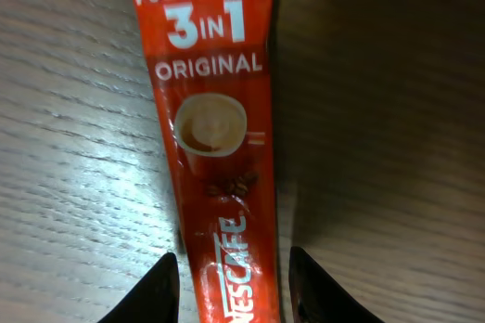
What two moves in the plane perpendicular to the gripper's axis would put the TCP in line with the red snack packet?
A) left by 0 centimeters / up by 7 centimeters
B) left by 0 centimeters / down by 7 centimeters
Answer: A
